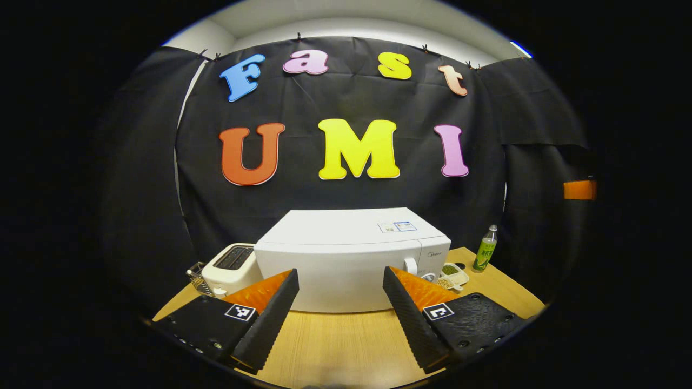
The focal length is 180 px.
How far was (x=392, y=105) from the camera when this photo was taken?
0.657 meters

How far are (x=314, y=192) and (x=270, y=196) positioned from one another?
0.182 m

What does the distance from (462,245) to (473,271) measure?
1.058 ft

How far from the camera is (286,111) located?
1.980ft

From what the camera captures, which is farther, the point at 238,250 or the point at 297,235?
the point at 238,250

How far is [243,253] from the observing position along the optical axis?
0.374 meters

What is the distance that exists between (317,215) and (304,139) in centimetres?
37.0

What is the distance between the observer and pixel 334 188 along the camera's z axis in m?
0.680

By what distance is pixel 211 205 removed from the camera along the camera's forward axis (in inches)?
22.97

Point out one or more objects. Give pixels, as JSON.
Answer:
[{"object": "wooden counter", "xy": [346, 351]}]

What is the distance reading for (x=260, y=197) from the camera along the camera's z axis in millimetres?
631

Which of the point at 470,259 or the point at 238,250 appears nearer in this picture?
the point at 238,250

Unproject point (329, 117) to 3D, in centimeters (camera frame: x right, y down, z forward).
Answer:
(-6.3, -37.0, 63.6)

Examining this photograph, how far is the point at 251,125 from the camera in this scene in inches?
23.03

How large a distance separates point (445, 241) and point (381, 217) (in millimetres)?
186

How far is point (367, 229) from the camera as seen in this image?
362mm

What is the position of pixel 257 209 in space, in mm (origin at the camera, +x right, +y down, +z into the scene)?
(-356, 56, 634)
